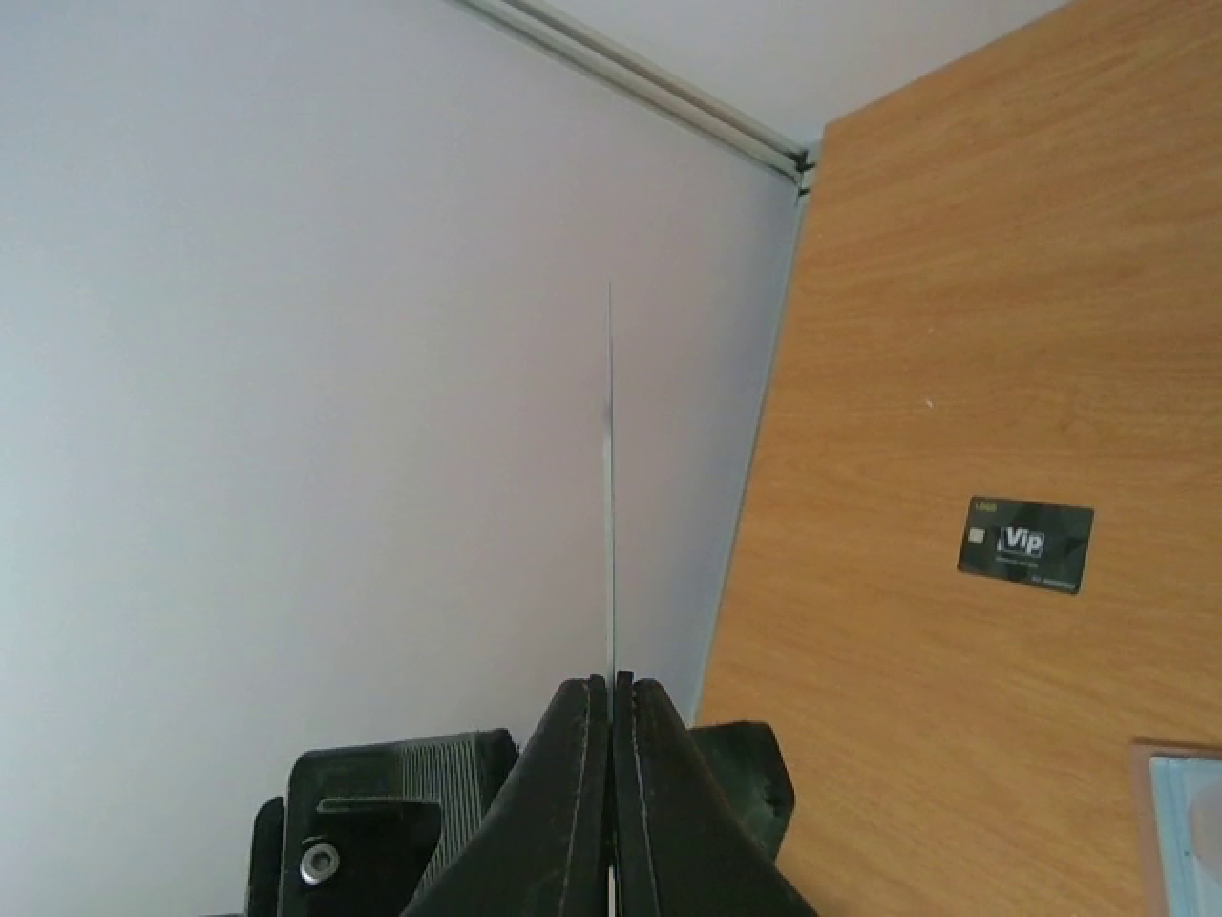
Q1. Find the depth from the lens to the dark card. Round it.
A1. 48 cm

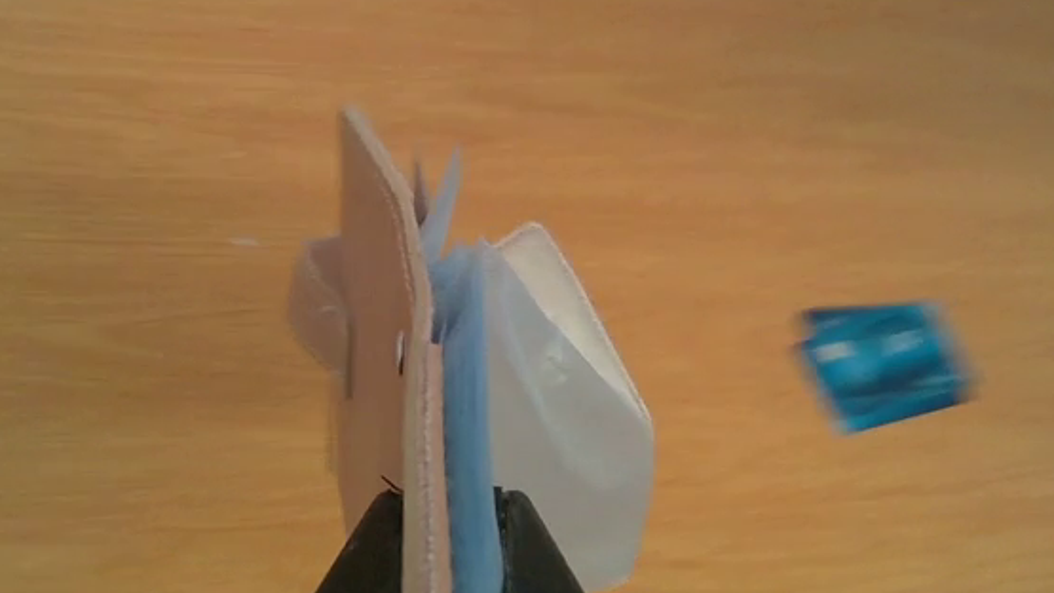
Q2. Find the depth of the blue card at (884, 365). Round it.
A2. 40 cm

